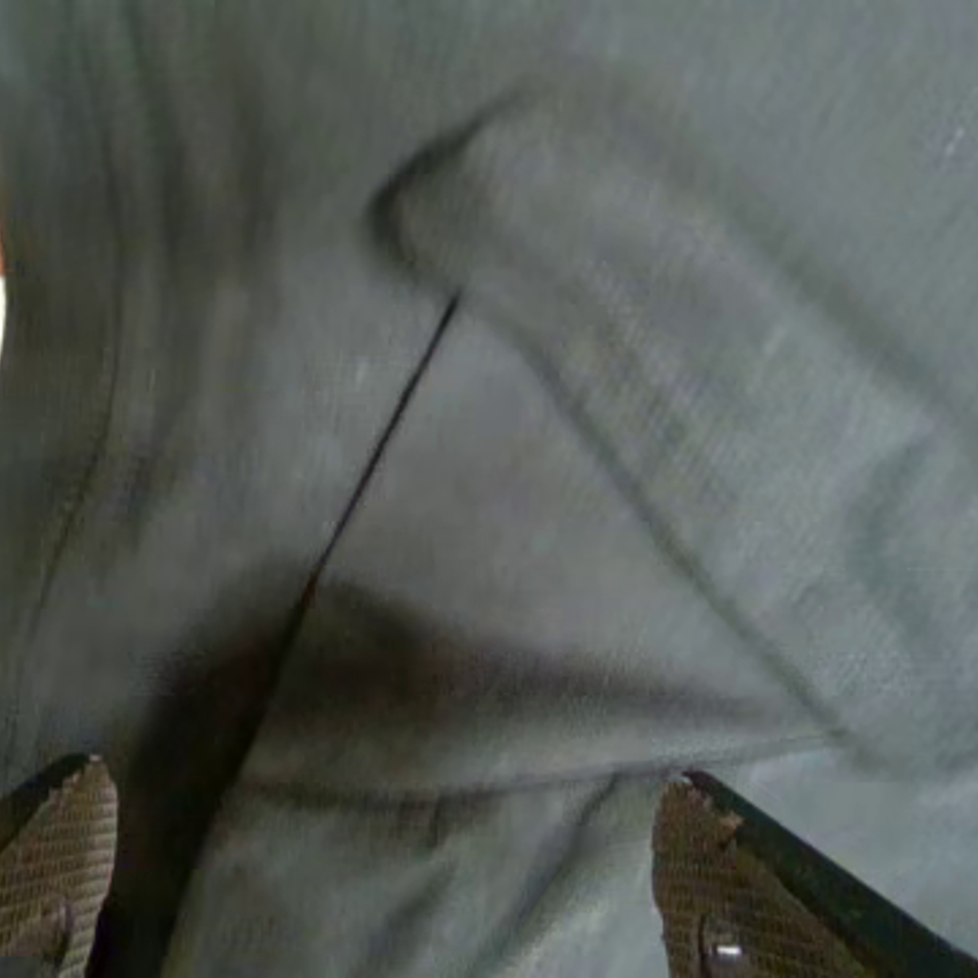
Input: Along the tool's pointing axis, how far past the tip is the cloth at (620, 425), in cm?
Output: 8.4 centimetres
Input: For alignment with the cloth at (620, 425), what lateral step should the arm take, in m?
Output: 0.044 metres right
